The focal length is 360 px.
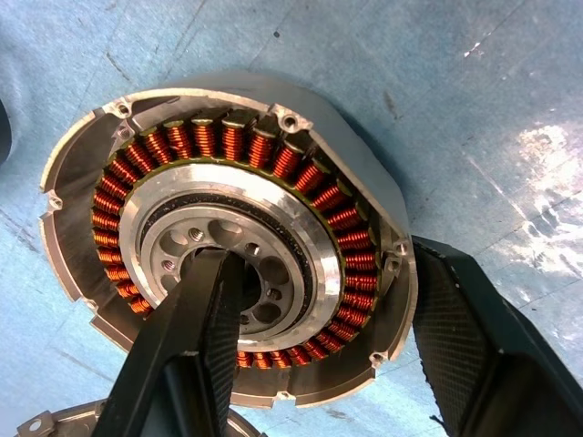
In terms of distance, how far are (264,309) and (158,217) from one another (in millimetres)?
38

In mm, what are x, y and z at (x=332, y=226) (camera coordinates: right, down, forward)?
(10, 1, 85)

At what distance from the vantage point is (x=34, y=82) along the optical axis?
0.107 metres

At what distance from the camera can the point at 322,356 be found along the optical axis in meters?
0.107

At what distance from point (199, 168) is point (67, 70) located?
0.058 metres

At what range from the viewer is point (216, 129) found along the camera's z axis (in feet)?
0.263

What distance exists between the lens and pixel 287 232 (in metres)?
0.086

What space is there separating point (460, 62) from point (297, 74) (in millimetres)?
38

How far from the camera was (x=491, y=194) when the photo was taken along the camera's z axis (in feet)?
0.316

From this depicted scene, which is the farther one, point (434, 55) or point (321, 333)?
point (321, 333)

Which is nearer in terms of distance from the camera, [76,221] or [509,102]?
[509,102]

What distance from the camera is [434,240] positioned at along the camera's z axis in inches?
4.03

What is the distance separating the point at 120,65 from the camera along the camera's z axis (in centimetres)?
9.9

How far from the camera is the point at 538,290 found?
0.109m

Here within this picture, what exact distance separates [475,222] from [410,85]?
1.71 inches

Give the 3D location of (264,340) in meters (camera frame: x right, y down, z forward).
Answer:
(-0.008, 0.036, 0.106)

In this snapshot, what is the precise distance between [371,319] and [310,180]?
1.86 inches

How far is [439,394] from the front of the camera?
83mm

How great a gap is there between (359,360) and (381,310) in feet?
0.054

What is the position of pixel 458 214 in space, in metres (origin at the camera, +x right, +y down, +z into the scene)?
(0.047, -0.002, 0.101)
